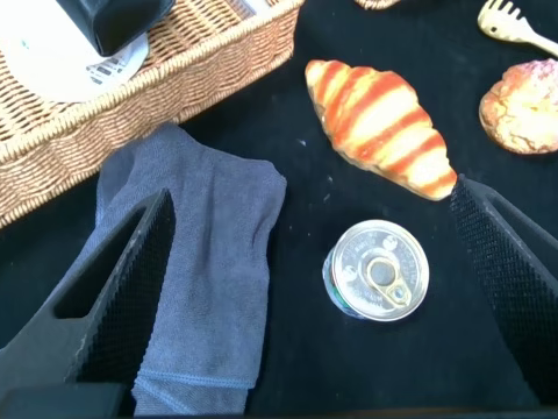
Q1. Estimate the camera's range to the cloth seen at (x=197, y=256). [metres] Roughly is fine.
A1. 0.25

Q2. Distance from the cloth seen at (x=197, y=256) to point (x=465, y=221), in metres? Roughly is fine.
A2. 0.18

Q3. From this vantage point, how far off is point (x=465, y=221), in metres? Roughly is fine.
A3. 0.11

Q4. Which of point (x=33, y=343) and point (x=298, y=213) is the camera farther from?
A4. point (x=298, y=213)

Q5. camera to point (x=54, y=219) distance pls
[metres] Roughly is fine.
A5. 0.26

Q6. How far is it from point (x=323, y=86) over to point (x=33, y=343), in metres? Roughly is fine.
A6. 0.27

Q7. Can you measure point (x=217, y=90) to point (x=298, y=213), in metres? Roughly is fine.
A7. 0.12

